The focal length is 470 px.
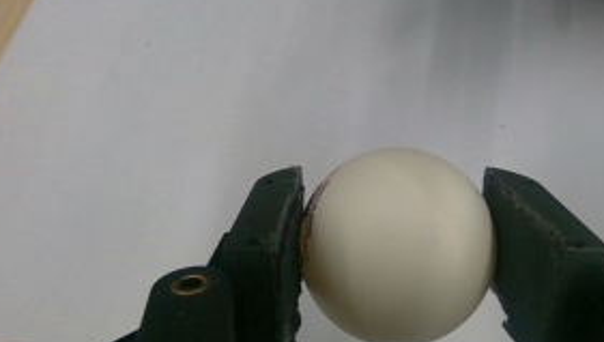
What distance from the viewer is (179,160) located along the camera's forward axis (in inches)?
12.19

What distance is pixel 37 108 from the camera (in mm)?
363

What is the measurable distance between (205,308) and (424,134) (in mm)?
225

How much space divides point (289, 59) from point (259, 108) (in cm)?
4.1

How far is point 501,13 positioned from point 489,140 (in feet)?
0.307

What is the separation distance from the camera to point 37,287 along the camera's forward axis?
297 millimetres

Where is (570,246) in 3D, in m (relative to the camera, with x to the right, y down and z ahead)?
(0.041, 0.011, 0.066)

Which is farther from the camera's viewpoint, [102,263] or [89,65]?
[89,65]

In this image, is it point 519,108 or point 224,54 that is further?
point 224,54

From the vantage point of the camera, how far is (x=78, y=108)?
35.2 centimetres

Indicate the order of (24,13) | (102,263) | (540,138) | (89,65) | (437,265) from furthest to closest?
(24,13) → (89,65) → (102,263) → (540,138) → (437,265)

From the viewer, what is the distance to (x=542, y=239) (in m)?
0.071

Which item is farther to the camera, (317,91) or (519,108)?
(317,91)

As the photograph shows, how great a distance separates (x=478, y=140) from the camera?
0.259 meters

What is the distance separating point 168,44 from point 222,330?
1.079 ft

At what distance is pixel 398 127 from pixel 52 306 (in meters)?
0.229

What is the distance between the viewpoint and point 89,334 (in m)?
0.274

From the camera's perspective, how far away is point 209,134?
31.1cm

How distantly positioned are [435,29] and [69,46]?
27.9cm

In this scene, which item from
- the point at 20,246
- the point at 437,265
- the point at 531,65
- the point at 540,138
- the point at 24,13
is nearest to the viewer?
the point at 437,265

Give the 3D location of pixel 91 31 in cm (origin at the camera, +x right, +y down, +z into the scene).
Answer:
(-16.3, -10.9, 38.4)

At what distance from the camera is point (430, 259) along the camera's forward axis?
0.069m

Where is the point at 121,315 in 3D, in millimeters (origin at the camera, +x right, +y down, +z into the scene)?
(-101, 81, 274)
